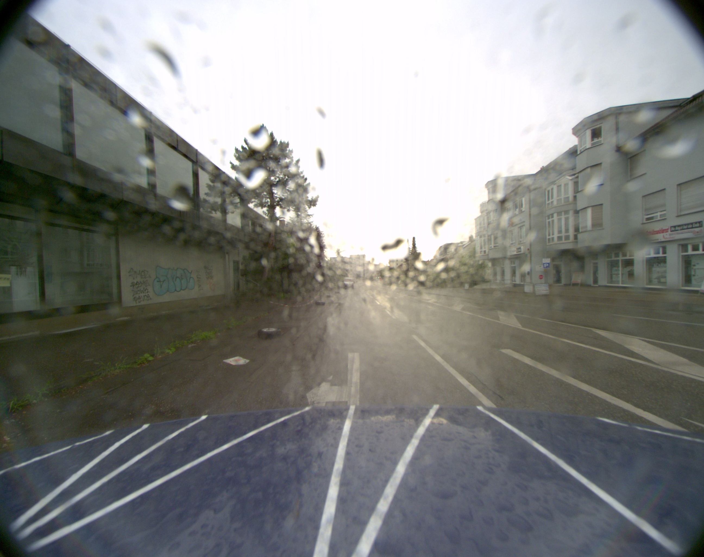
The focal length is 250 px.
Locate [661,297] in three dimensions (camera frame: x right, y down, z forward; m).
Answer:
(16.36, 0.88, 13.11)

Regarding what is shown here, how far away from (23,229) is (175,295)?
5452 mm

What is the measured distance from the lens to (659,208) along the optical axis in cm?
1447

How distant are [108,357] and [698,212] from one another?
24.4m

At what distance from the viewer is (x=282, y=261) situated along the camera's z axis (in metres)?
20.3

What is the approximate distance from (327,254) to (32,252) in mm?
25506

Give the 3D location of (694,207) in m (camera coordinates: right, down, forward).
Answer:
(17.60, -3.79, 12.77)

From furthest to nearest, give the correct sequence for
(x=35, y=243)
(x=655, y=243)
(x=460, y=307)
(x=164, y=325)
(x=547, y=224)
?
(x=547, y=224), (x=655, y=243), (x=460, y=307), (x=164, y=325), (x=35, y=243)

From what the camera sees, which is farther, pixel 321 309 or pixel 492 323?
pixel 321 309

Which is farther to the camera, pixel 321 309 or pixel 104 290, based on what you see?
pixel 321 309

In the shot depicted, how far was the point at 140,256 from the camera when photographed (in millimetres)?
9673

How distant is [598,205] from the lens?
17.1 m

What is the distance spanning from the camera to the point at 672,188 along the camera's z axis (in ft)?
44.9

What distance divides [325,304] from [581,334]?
43.3 ft

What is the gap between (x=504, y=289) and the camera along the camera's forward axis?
24.4 meters

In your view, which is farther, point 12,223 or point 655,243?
point 655,243

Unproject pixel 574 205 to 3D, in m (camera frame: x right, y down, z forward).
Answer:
(17.06, -5.85, 19.09)

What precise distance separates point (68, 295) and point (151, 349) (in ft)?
22.5

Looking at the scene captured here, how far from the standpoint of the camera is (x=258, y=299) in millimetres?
15738

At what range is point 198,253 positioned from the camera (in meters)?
13.3

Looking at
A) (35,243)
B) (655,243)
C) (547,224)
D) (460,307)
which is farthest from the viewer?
(547,224)

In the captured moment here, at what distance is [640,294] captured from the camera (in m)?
14.7

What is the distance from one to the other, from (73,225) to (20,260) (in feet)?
10.6
